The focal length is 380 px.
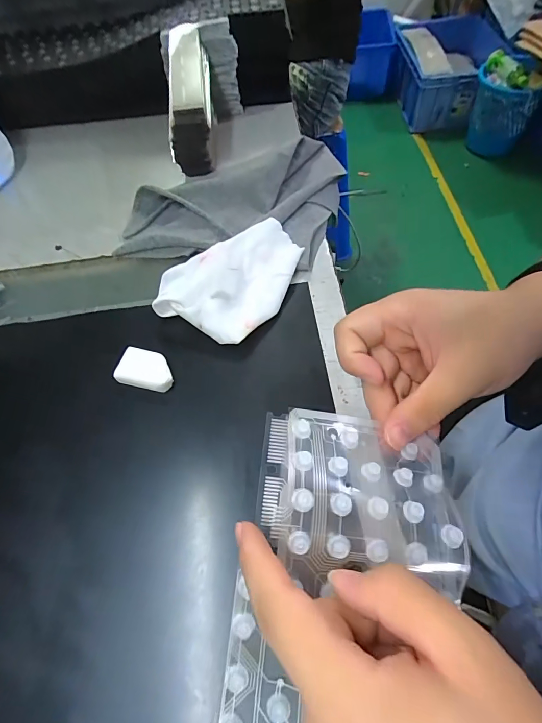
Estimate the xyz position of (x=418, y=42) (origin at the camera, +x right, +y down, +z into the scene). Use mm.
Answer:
(801, -1728, 2052)

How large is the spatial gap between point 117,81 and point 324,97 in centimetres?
75.2

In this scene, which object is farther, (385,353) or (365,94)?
(365,94)

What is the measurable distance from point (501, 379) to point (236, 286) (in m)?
0.181

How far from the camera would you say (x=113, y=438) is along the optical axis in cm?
25.1

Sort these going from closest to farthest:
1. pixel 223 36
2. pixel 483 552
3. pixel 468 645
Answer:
pixel 468 645 < pixel 483 552 < pixel 223 36

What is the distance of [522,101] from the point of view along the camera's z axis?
1.722 meters

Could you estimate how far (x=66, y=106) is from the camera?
442 mm

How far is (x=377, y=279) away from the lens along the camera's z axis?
1.517 meters

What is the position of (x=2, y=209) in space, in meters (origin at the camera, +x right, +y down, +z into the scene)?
(-0.281, -0.159, 0.396)

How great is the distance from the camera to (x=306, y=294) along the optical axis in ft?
0.970

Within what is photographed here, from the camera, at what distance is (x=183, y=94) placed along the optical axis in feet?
1.105

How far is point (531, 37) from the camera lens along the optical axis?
5.147 ft

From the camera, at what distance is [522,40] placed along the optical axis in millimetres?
1574

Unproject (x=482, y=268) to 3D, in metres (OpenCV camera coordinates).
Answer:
(0.840, -0.371, 1.506)

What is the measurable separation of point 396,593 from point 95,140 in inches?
20.59

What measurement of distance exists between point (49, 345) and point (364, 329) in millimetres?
234

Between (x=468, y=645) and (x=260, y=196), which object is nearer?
(x=468, y=645)

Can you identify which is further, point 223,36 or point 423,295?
point 223,36

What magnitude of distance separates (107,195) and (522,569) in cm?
50.2

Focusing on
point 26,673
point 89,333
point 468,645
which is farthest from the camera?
point 89,333

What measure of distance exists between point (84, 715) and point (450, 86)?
2603mm

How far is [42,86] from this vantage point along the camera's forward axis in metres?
0.419
